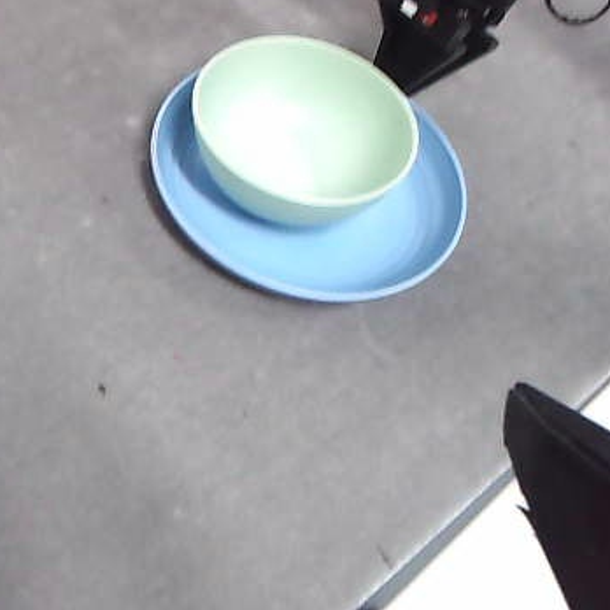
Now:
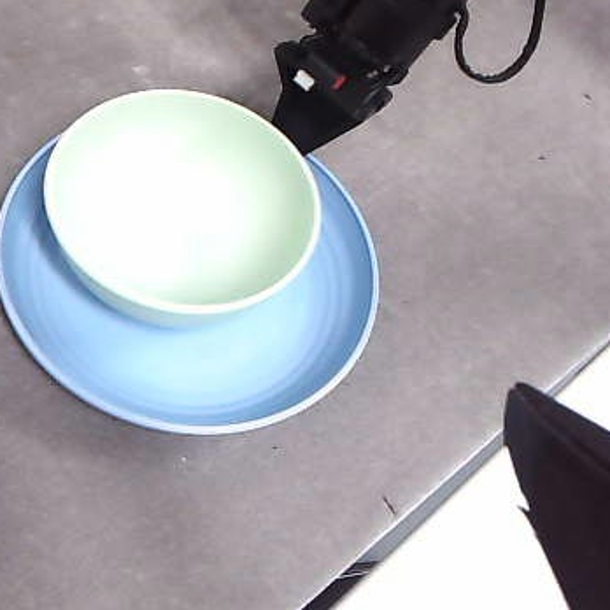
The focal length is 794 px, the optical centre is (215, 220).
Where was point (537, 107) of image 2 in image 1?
[523, 155]
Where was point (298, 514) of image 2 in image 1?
[293, 567]
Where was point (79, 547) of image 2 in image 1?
[73, 604]
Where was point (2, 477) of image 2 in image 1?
out of view
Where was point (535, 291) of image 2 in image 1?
[526, 338]
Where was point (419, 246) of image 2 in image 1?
[410, 293]
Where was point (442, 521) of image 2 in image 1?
[438, 573]
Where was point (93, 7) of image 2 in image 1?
[88, 61]
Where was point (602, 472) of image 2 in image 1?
on the gripper
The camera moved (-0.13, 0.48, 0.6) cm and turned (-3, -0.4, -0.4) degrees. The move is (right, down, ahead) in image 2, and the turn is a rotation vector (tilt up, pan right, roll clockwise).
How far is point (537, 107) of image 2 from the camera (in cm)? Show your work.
In image 1: (523, 155)
Lens distortion: small
With the camera's turn undone = (523, 155) rotated by (3, 0.4, 0.4) degrees = (532, 115)
Shift in y = 115 − 107 = 8 px, too small to triangulate
Depth ≈ 55.3 cm
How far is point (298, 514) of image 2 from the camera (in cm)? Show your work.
In image 1: (293, 567)
Lens distortion: small
With the camera's turn undone = (293, 567) rotated by (3, 0.4, 0.4) degrees = (295, 519)
Shift in y = 519 − 514 = 5 px, too small to triangulate
Depth ≈ 37.3 cm
